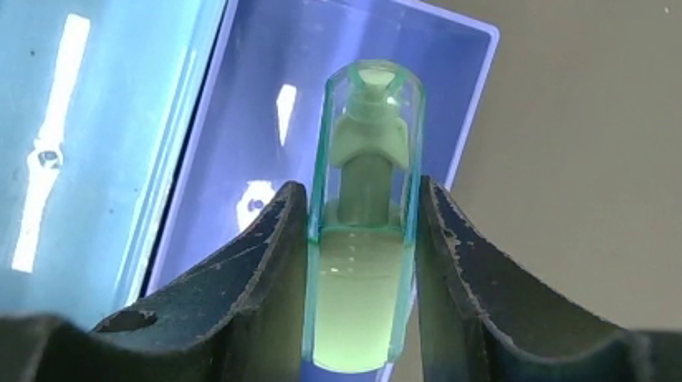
sideways move to the purple bin at 267,57: 36 mm to the left
distance, fingertips to the green highlighter at 366,136: 18 mm
the purple bin at 267,57 forward separation from fingertips along the gripper's pointing direction: 82 mm
